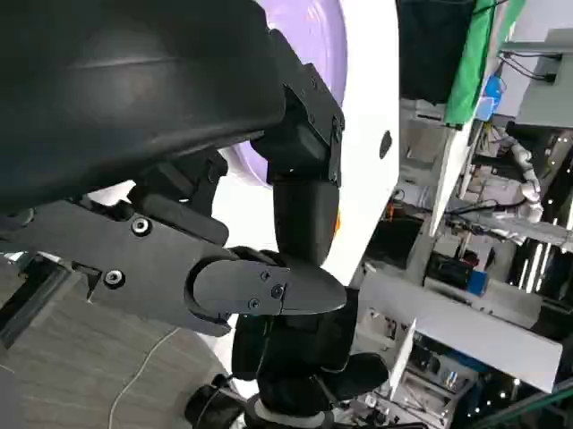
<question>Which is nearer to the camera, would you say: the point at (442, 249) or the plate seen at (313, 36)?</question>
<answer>the plate seen at (313, 36)</answer>
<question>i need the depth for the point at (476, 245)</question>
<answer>approximately 4.30 m</answer>
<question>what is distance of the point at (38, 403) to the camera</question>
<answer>approximately 0.97 m</answer>
